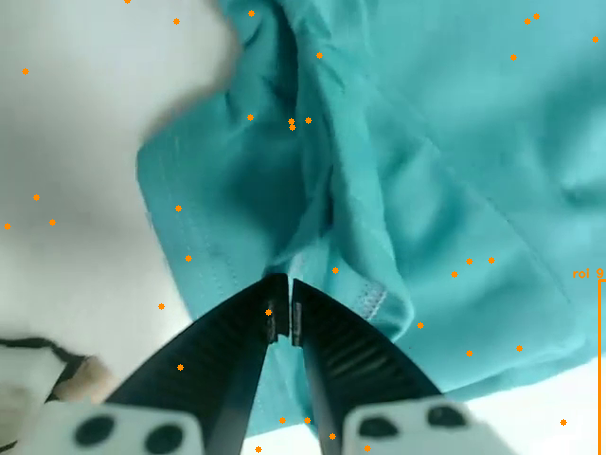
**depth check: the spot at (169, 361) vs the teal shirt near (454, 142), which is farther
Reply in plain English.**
That would be the teal shirt near (454, 142).

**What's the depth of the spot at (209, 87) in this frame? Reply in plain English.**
About 117 mm from the camera.

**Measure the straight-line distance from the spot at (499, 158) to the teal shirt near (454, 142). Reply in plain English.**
They're about 15 mm apart.

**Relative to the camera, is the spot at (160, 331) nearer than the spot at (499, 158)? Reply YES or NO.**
NO

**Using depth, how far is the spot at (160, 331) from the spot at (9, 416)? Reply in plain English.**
It comes to 57 mm.

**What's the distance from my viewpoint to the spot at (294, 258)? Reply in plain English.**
Looks like 131 mm.

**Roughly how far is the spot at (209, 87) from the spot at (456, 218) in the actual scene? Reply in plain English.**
Roughly 80 mm.

